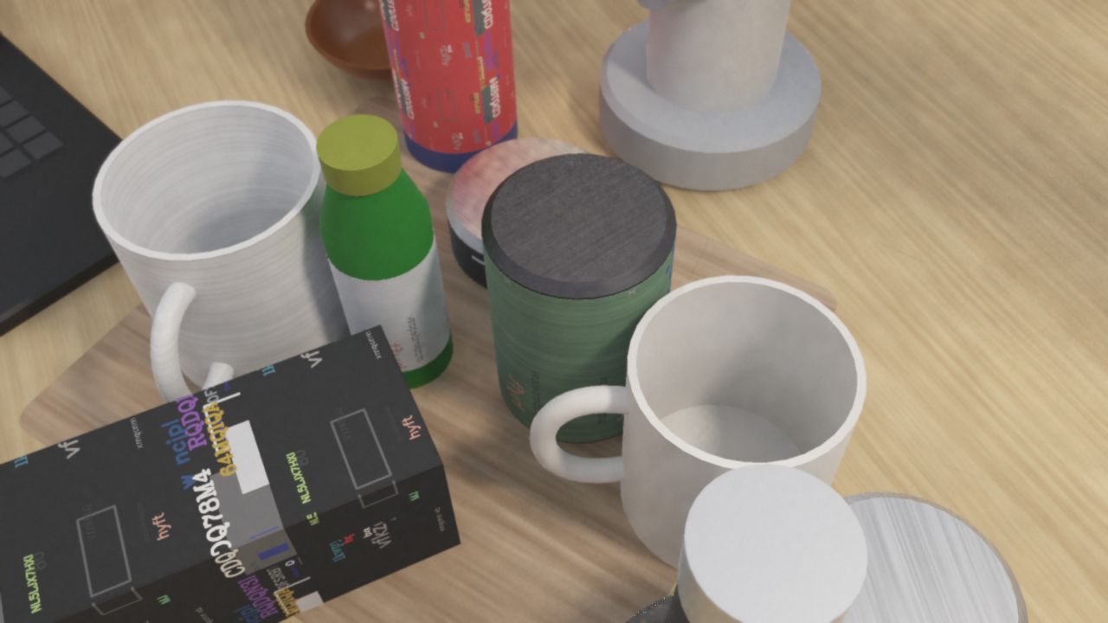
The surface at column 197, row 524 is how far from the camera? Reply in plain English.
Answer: I'd estimate 34.9 cm.
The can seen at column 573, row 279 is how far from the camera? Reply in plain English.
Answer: I'd estimate 36.0 cm.
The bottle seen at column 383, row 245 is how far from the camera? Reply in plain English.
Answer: I'd estimate 38.9 cm.
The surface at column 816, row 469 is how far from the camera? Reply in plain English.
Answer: I'd estimate 34.4 cm.
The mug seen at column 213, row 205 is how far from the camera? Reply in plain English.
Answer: I'd estimate 48.1 cm.
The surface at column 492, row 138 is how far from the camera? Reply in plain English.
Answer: I'd estimate 53.8 cm.
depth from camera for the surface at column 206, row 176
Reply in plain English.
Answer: 46.7 cm.
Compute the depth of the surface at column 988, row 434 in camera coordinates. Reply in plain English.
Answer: Its depth is about 44.3 cm.
